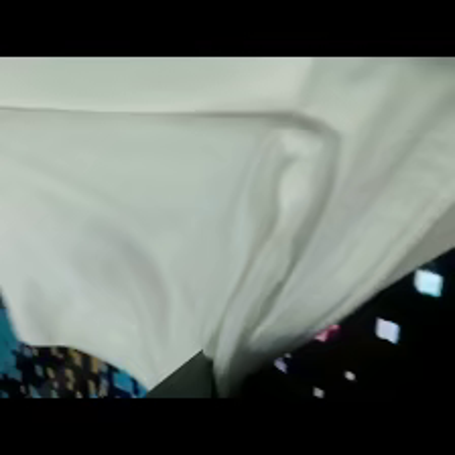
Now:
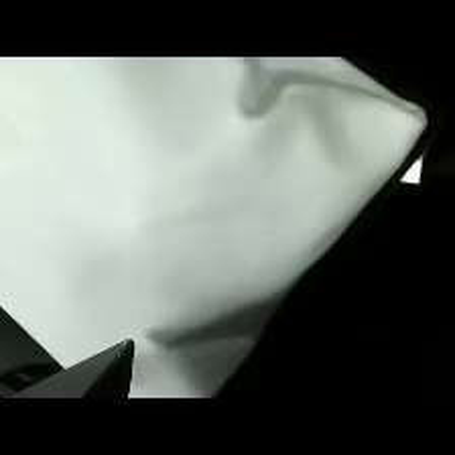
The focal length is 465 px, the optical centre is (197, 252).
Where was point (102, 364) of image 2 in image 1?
on the gripper
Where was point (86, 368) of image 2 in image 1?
on the gripper
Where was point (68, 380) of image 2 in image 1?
on the gripper
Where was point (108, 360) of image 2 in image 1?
on the gripper
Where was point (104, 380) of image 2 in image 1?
on the gripper
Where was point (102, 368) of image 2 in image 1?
on the gripper
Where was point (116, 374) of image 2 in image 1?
on the gripper
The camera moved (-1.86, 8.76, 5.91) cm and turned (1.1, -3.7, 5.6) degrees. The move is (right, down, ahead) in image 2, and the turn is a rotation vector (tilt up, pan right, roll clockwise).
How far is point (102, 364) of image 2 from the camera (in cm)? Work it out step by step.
Match in image 1: it moves with the camera, so can't triangulate
Depth ~ 13.8 cm
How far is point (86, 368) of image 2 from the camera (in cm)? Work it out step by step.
Match in image 1: it moves with the camera, so can't triangulate
Depth ~ 13.3 cm
